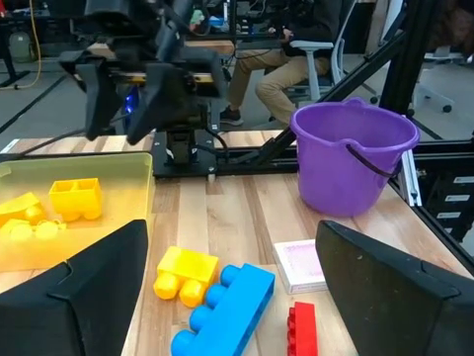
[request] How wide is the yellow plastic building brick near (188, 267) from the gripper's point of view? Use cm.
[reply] 6.4 centimeters.
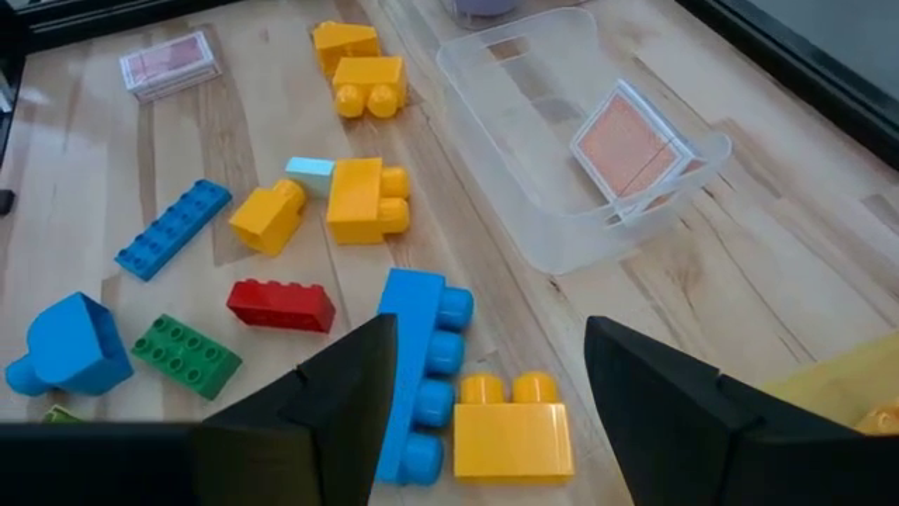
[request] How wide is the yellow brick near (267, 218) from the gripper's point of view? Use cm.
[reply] 4.2 centimeters.
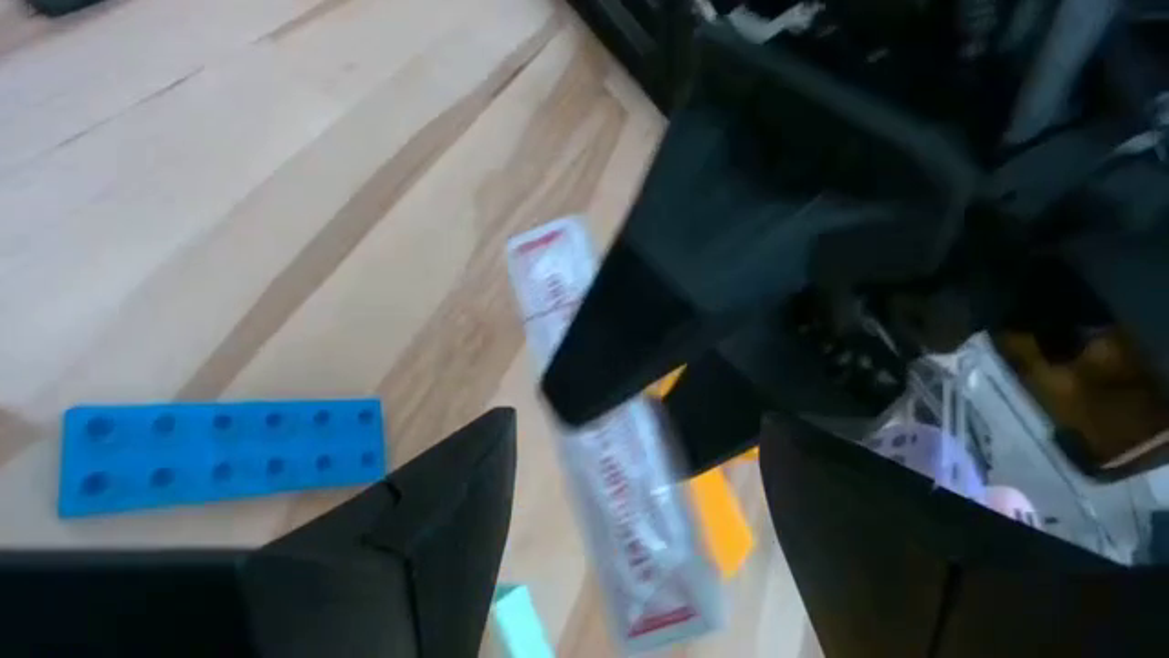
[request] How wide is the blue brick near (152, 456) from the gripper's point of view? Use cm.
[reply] 3.1 centimeters.
